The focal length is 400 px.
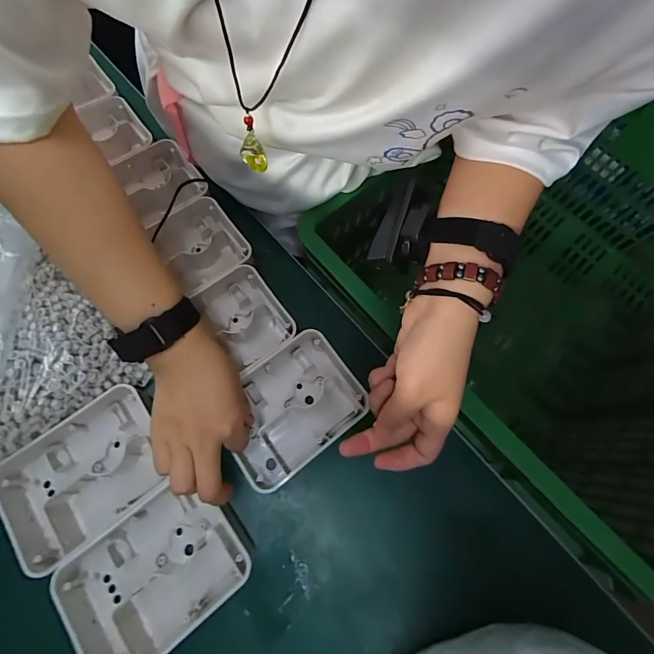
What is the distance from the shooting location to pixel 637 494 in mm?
476

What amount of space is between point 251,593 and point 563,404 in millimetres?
677

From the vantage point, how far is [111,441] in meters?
0.39

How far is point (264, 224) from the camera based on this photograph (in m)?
0.48

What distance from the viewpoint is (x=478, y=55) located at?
16.1 centimetres

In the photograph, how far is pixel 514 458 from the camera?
34.9 cm

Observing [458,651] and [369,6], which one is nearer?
[369,6]

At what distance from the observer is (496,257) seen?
265mm

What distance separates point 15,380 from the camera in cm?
33.5

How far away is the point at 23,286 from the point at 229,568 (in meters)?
0.30

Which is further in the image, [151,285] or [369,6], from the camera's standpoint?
[151,285]

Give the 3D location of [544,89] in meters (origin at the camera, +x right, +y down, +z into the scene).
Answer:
(0.119, -0.130, 0.200)

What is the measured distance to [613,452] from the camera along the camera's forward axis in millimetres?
562

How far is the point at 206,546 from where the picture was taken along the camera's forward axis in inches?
14.61

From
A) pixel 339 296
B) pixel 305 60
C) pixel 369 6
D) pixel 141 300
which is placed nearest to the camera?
pixel 369 6

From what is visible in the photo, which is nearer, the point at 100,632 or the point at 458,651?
the point at 458,651

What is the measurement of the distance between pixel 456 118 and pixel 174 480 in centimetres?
31.2

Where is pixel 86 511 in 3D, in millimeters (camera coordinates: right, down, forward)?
(-211, 157, 376)

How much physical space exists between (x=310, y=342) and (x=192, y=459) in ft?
0.53

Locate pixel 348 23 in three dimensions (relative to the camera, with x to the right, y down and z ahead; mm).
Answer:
(9, -134, 157)

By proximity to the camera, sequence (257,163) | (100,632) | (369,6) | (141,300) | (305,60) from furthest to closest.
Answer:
1. (100,632)
2. (141,300)
3. (257,163)
4. (305,60)
5. (369,6)

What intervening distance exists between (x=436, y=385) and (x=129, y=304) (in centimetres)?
22.0

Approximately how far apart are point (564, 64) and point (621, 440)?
559 millimetres
